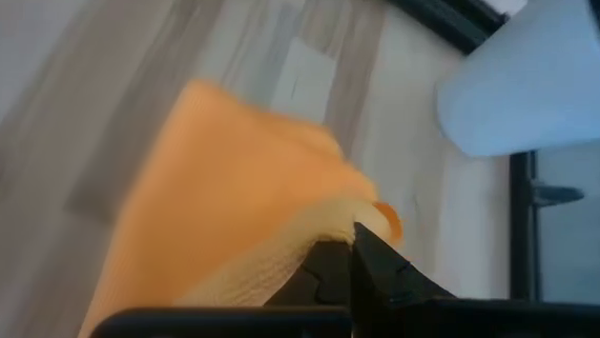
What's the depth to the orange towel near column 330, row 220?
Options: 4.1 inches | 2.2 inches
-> 4.1 inches
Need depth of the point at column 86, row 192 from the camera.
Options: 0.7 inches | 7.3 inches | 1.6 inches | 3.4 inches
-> 7.3 inches
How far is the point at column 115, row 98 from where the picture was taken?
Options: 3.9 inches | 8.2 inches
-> 8.2 inches
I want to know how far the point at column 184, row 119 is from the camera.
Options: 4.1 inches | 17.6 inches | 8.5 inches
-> 8.5 inches
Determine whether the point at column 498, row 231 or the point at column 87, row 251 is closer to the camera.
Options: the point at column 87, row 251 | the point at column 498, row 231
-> the point at column 87, row 251
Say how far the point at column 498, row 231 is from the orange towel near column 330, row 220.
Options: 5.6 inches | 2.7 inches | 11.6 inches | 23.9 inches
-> 11.6 inches
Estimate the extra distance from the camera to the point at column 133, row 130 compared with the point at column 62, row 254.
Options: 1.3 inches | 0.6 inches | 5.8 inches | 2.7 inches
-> 1.3 inches
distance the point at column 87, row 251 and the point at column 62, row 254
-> 0.4 inches
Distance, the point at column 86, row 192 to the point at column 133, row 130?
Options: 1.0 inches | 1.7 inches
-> 1.7 inches
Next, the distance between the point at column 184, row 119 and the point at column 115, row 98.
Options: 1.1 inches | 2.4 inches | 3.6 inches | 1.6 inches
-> 1.6 inches
